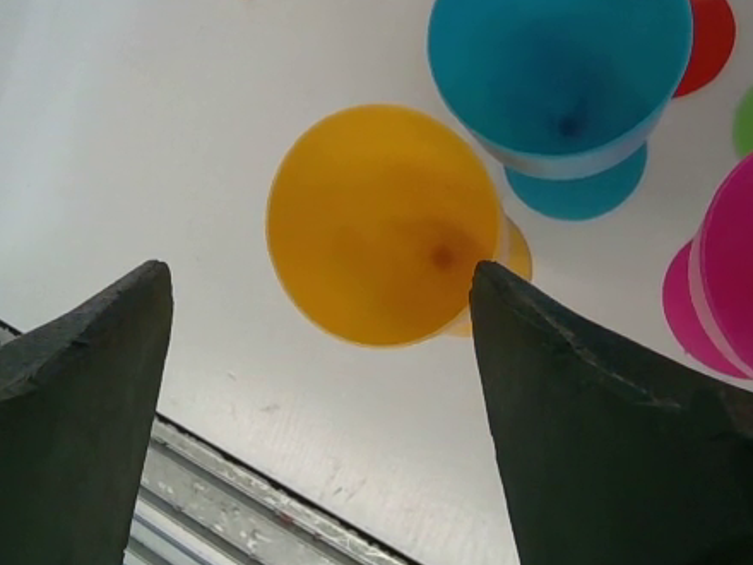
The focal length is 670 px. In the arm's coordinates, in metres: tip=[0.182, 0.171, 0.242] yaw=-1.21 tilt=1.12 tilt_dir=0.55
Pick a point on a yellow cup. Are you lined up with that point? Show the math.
Yellow cup: at (377, 221)
Where the gripper would land if lowered vertically: (477, 305)
Error right in the image ≈ -0.026 m
Error up in the image ≈ 0.032 m
Image right, in the arm's axes = (cos(yaw), sin(yaw)) = (cos(-1.21), sin(-1.21)) = (0.353, -0.936)
Image up, in the arm's axes = (-sin(yaw), cos(yaw)) = (0.936, 0.353)
Move = error right · image right + error up · image up = -0.026 · (0.353, -0.936) + 0.032 · (0.936, 0.353) = (0.021, 0.036) m
Target = tip + move = (0.182, 0.171) + (0.021, 0.036) = (0.203, 0.207) m
Length of the move = √(0.021² + 0.036²) = 0.042 m
Lined up (within 0.02 m)? 0.042 ≥ 0.02, so no
